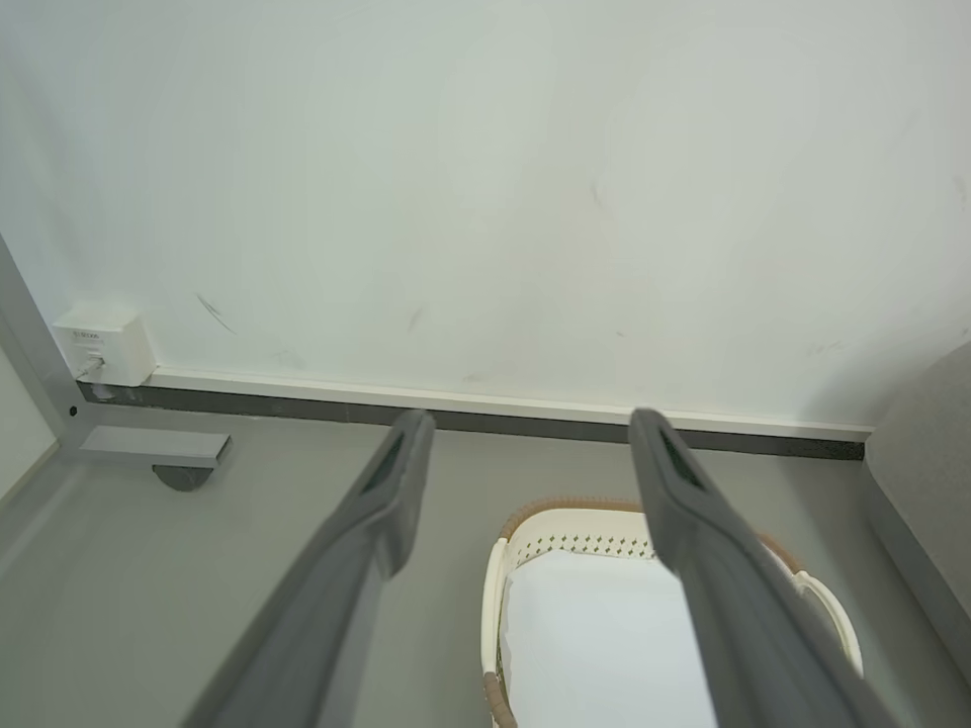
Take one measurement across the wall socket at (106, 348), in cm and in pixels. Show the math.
Physical size ≈ 11.7 cm
Opposite edges: (87, 303), (122, 385)
Size in pixels = √((122 − 87)² + (385 − 303)²) = 89 px
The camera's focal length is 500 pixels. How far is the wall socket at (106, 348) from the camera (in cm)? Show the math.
Depth = focal length × physical size / size in pixels = 500 × 11.7 / 89 = 65.7 cm
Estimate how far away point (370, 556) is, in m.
0.078
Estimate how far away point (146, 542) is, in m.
0.570
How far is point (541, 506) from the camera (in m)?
0.488
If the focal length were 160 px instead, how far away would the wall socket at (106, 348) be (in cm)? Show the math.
Depth = focal length × physical size / size in pixels = 160 × 11.7 / 89 = 21.0 cm
